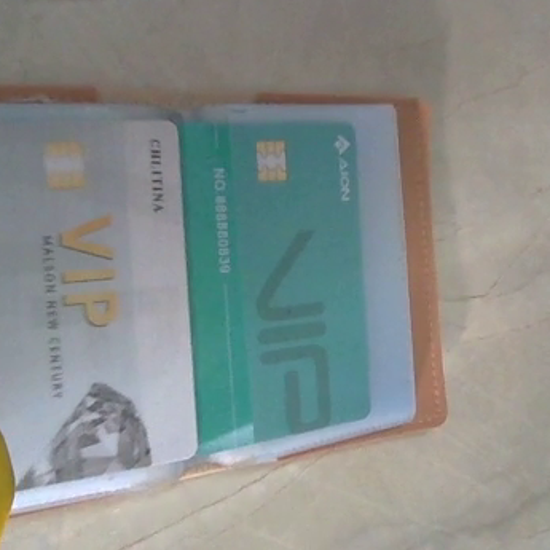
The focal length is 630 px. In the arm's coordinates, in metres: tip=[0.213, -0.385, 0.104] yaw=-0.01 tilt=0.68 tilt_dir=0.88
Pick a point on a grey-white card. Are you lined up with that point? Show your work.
Grey-white card: pixel (66, 298)
Going straight down, the gripper lands at: (168, 377)
Offset right in the image ≈ -0.024 m
Offset up in the image ≈ 0.020 m
Image right, in the arm's axes = (cos(yaw), sin(yaw)) = (cos(-0.01), sin(-0.01)) = (1.000, -0.010)
Image up, in the arm's axes = (-sin(yaw), cos(yaw)) = (0.010, 1.000)
Move = offset right × image right + offset up × image up = -0.024 × (1.000, -0.010) + 0.020 × (0.010, 1.000) = (-0.024, 0.020) m
Target = tip + move = (0.213, -0.385) + (-0.024, 0.020) = (0.189, -0.365) m
Distance to move = √((-0.024)² + 0.020²) = 0.031 m
Lined up (within 0.02 m)? 0.031 ≥ 0.02, so no
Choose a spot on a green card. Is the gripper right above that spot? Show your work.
Green card: pixel (289, 298)
Going straight down, the gripper lands at: (168, 377)
Offset right in the image ≈ 0.033 m
Offset up in the image ≈ 0.018 m
Image right, in the arm's axes = (cos(yaw), sin(yaw)) = (cos(-0.01), sin(-0.01)) = (1.000, -0.010)
Image up, in the arm's axes = (-sin(yaw), cos(yaw)) = (0.010, 1.000)
Move = offset right × image right + offset up × image up = 0.033 × (1.000, -0.010) + 0.018 × (0.010, 1.000) = (0.033, 0.018) m
Target = tip + move = (0.213, -0.385) + (0.033, 0.018) = (0.246, -0.367) m
Distance to move = √(0.033² + 0.018²) = 0.038 m
Lined up (within 0.02 m)? 0.038 ≥ 0.02, so no
